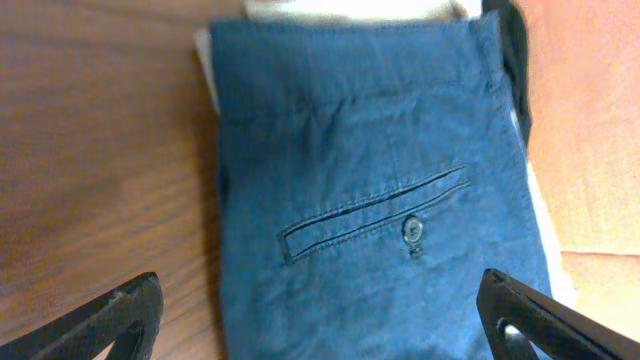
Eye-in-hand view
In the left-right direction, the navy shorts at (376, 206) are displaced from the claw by 30 millimeters right.
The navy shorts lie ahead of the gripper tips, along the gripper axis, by 76 millimeters.
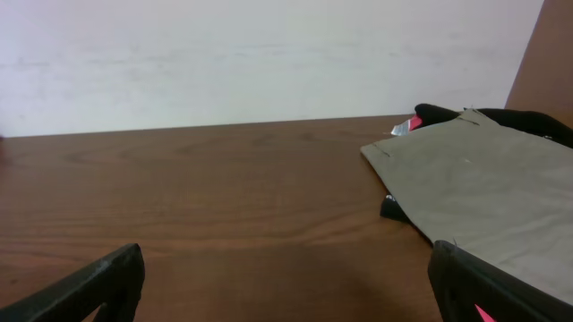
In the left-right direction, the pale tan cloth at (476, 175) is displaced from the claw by 250 millimeters right.
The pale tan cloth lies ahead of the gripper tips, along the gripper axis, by 264 millimeters.
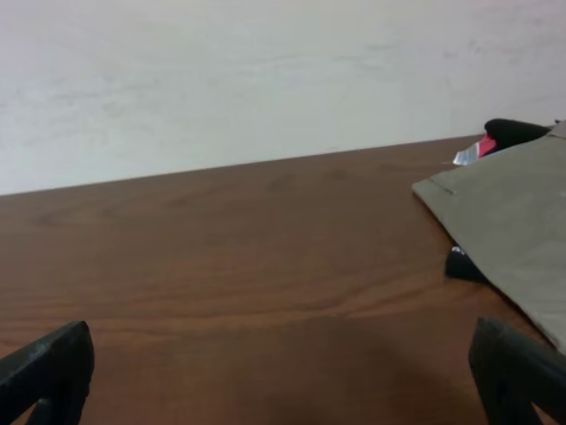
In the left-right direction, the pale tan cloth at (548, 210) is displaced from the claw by 262 millimeters right.
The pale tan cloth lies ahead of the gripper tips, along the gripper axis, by 269 millimeters.
